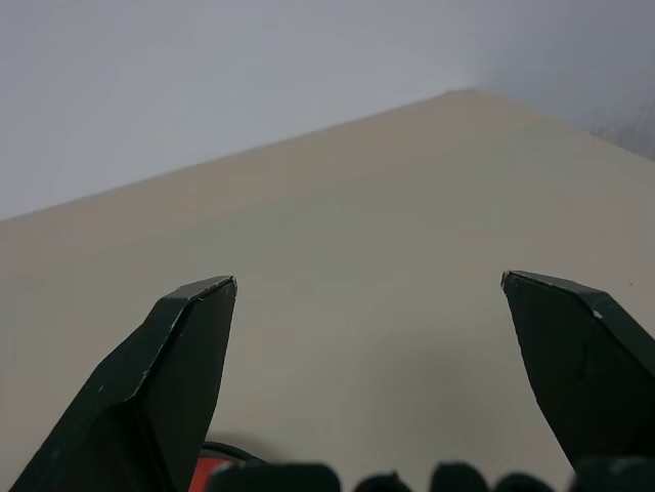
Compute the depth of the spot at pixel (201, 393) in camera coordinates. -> 7.7 cm
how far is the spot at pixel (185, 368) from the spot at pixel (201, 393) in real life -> 1.0 cm
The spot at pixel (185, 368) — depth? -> 7.0 cm
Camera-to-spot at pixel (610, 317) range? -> 6.9 cm
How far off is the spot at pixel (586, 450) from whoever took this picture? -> 7.1 cm
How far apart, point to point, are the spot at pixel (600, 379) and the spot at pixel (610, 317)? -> 1.1 cm
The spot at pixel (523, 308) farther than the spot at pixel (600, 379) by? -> 2.4 cm
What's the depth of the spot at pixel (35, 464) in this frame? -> 5.2 cm
